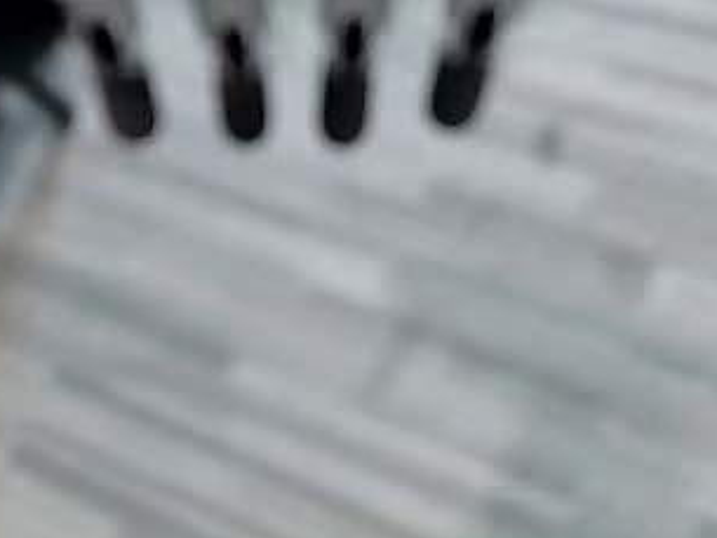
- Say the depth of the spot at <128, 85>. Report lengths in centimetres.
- 15.1 cm or so.
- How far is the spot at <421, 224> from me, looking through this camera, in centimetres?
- Around 70.8 cm.
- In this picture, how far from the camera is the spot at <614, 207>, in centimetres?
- About 69.2 cm from the camera.
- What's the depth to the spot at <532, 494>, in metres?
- Around 0.636 m.
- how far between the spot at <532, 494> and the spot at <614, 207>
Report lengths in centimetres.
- approx 26.6 cm
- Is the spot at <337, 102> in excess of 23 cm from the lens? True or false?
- false
